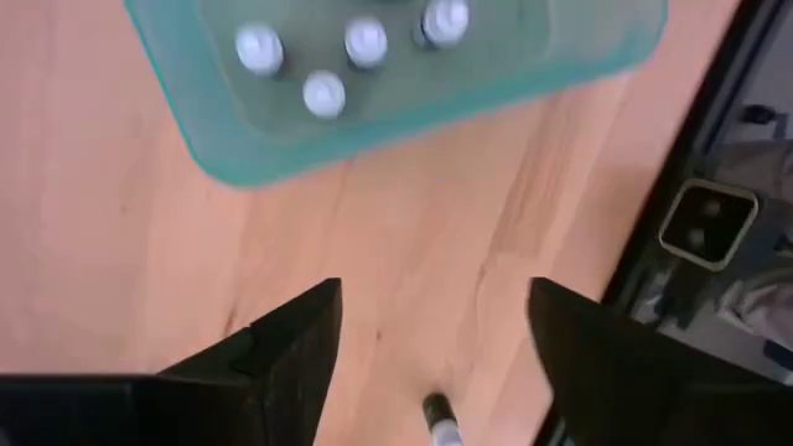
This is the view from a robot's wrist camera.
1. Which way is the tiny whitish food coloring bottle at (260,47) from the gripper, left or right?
Left
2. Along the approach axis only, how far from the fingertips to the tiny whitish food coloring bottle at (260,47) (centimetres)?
Approx. 7.4cm
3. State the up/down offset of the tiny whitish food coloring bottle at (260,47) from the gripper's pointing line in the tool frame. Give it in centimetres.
Up by 6.8cm
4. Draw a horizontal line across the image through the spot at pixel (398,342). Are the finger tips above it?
Yes
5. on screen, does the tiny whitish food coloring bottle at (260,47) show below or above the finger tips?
Above
